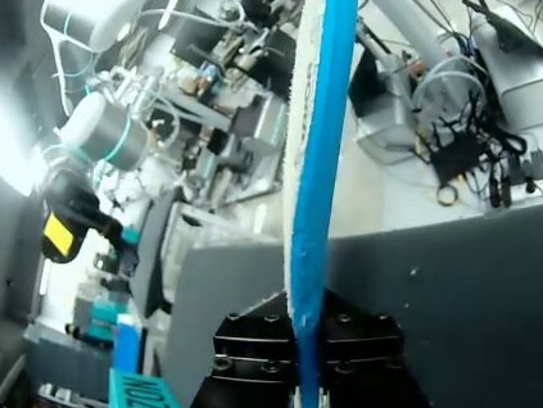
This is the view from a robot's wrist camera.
Operator: Estimate how far from the lens the spot at (175, 167) is.
Robot: Approximately 401.5 cm.
Operator: Length of the straight line joining the spot at (132, 317) and the insole at (312, 136)?
Robot: The distance is about 175.6 cm.
Operator: What's the distance to the insole at (312, 136) from the camera position?
Robot: The camera is 6.6 cm from the insole at (312, 136).
Operator: Give me the depth of the spot at (132, 317).
Robot: I'd say 141.1 cm.
Operator: How much distance lies between the spot at (173, 254) and the spot at (94, 145), point to point?
Robot: Roughly 101.1 cm in a straight line.
Operator: The spot at (188, 220) or the spot at (94, 145), which one's closer?
Robot: That would be the spot at (94, 145).
